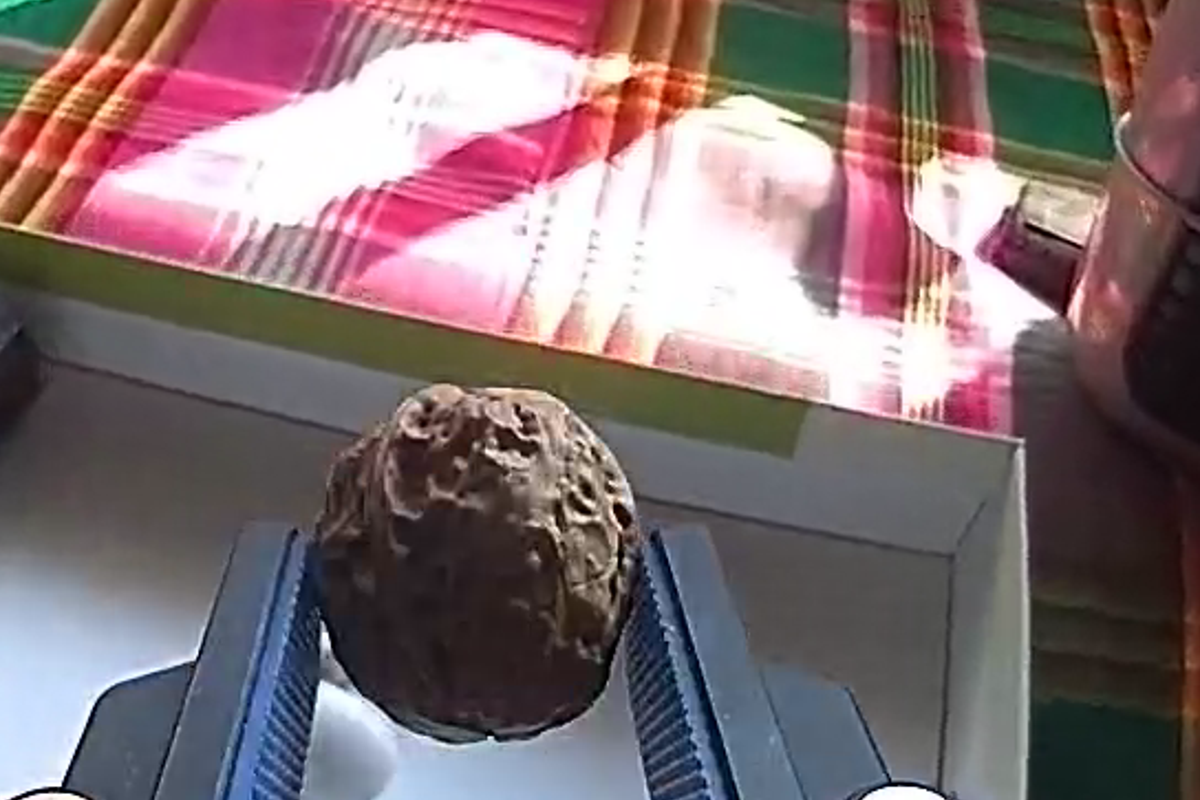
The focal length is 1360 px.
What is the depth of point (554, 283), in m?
0.281
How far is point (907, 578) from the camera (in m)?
0.227
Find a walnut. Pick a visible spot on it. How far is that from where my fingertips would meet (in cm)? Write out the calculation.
Where the fingertips would meet: at (468, 599), depth: about 12.9 cm
Walnut: at (473, 532), depth: about 10.5 cm
Forward = object depth - fingertip depth = 10.5 - 12.9 = -2.4 cm
Right of the fingertips: about 0.0 cm
Down from the fingertips: about -1.2 cm
Straight-line distance = sqrt(forward^2 + right^2 + down^2) = sqrt((-2.4)^2 + 0.0^2 + (-1.2)^2) = 2.7 cm
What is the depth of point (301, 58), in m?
0.334
